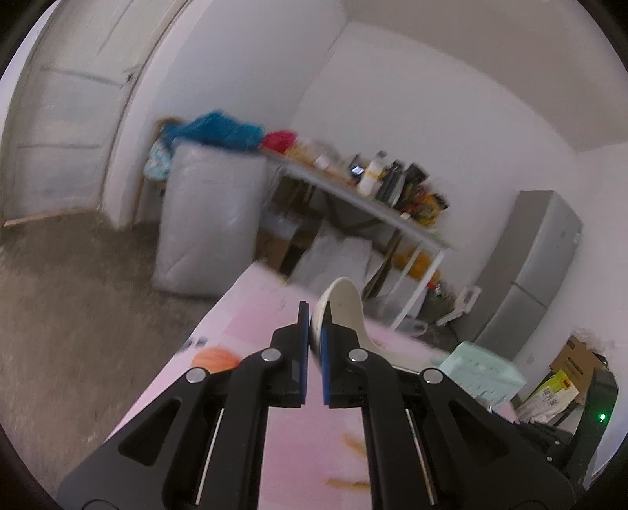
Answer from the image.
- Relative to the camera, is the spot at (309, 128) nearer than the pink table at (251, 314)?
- No
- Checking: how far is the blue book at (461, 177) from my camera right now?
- I don't see the blue book anywhere in the frame.
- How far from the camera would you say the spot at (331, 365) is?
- 7.6 centimetres
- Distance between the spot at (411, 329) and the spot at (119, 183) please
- 189.9 centimetres
